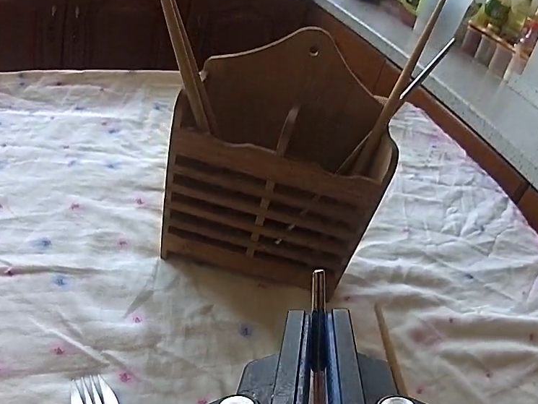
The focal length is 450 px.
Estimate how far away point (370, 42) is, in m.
1.001
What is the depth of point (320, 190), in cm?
29.6
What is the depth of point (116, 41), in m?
1.123
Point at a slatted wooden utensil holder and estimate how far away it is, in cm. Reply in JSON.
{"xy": [274, 198], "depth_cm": 30.1}
